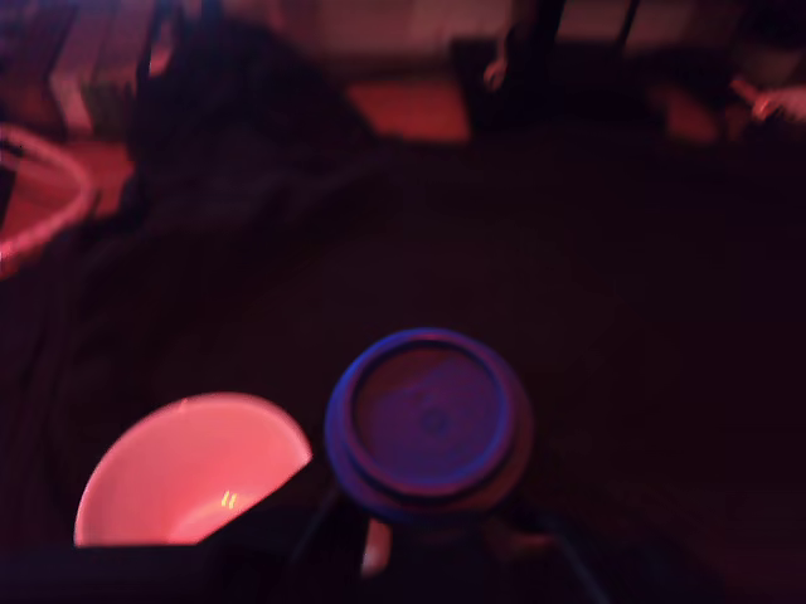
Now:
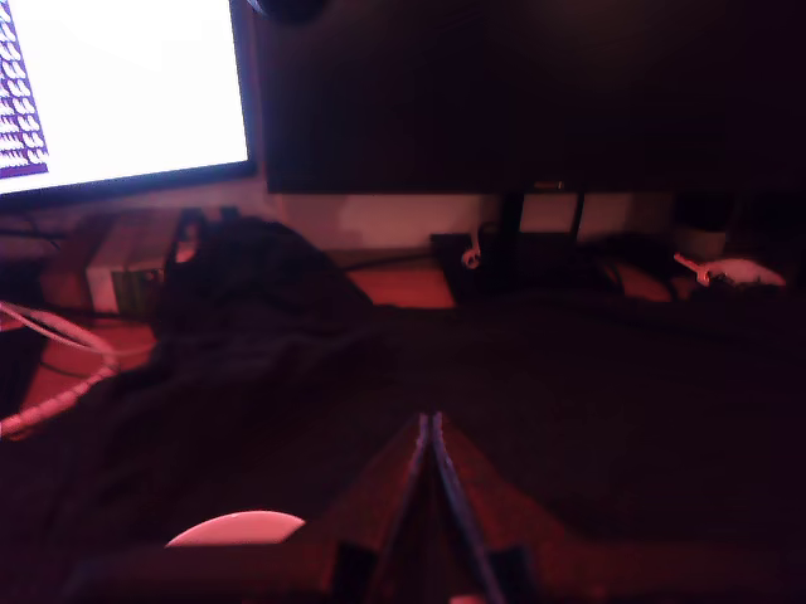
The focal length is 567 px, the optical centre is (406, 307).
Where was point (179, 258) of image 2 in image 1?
[152, 66]
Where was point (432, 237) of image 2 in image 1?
[452, 42]
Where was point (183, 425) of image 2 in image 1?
[159, 277]
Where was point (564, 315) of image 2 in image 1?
[591, 156]
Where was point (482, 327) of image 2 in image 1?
[495, 167]
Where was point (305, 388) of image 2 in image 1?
[293, 235]
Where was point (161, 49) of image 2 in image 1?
out of view
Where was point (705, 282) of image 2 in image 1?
[761, 118]
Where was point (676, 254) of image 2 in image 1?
[735, 79]
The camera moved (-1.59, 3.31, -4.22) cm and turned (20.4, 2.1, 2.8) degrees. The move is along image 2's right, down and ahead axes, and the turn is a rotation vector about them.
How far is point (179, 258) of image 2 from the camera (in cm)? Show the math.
Same point in image 1: (152, 66)
Lens distortion: small
With the camera's turn undone = (152, 66) rotated by (-20.4, -2.1, -2.8) degrees = (141, 291)
Shift in x = 141 - 179 = -38 px
Pixels from centre = 141 - 406 = -265 px
Depth = (focal length × move right - pixels from centre × move ahead) / shift = (567 × (-1.59) - (-265) × (-4.22)) / (-38) = (-901.53 - 1118.3) / (-38) = -2019.83 / (-38) = 53.2 cm
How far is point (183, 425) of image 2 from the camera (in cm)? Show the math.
Same point in image 1: (159, 277)
Lens distortion: small
With the camera's turn undone = (159, 277) rotated by (-20.4, -2.1, -2.8) degrees = (124, 500)
Shift in y = 500 - 425 = 75 px
Pixels from centre = 500 - 307 = 193 px
Depth = (focal length × move down - pixels from centre × move ahead) / shift = (567 × 3.31 - 193 × (-4.22)) / 75 = (1876.77 - (-814.46)) / 75 = 2691.23 / 75 = 35.9 cm
